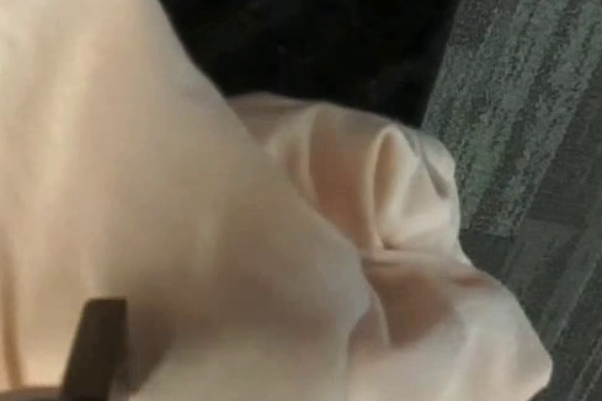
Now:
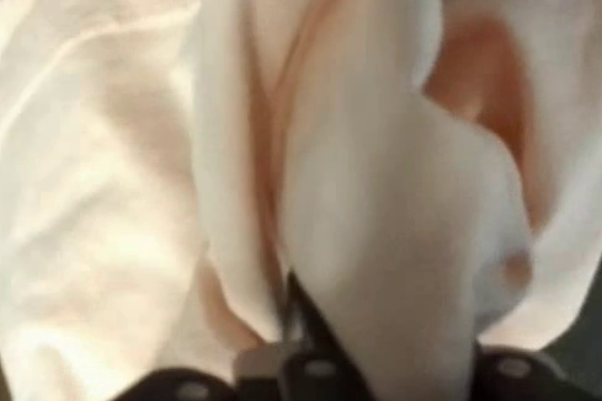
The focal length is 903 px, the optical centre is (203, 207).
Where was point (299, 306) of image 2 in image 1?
on the gripper
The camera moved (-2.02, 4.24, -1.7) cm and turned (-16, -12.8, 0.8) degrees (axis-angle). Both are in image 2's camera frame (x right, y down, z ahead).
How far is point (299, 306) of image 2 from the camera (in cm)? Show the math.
Same point in image 1: it moves with the camera, so can't triangulate
Depth by eye ≈ 15.0 cm
